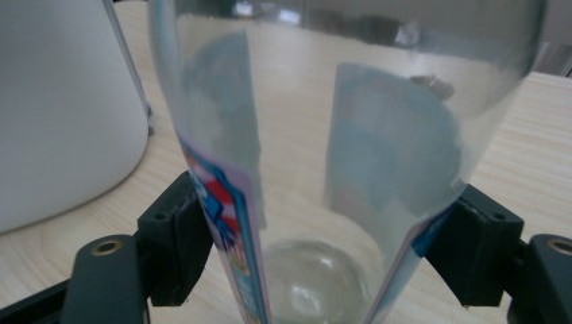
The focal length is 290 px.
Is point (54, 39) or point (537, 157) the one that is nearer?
point (54, 39)

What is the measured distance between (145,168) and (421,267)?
0.584 ft

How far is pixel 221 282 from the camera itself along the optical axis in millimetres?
142

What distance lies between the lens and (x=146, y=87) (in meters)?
0.276

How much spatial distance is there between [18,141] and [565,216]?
0.960 ft

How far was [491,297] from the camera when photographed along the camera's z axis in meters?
0.073

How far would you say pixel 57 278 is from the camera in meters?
0.145

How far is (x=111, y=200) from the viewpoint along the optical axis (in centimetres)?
17.9

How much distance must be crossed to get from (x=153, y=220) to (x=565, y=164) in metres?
0.253

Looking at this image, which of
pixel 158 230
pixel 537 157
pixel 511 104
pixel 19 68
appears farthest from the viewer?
pixel 511 104

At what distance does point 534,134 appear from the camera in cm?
21.7

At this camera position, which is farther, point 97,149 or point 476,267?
point 97,149

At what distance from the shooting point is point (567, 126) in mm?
223

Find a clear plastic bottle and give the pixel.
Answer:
(337, 135)

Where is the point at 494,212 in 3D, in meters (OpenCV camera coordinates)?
(0.051, 0.012, 0.071)

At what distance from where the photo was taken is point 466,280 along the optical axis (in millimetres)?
74

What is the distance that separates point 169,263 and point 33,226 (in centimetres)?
15.2

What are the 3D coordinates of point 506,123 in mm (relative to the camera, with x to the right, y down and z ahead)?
(173, -30, 227)
